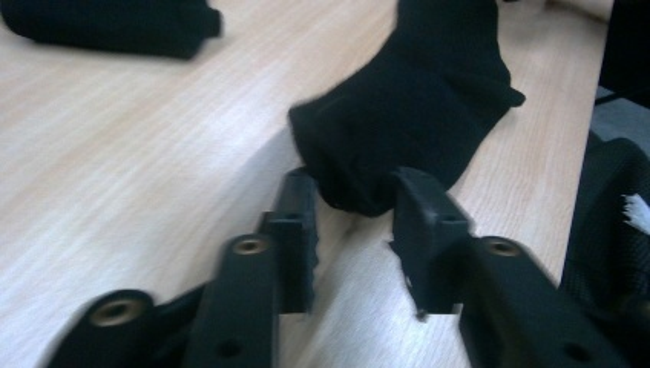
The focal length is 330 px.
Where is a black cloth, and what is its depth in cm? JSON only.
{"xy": [411, 112], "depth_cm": 16.7}
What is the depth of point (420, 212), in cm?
8.1
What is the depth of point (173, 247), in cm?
12.2
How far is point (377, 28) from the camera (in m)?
0.217
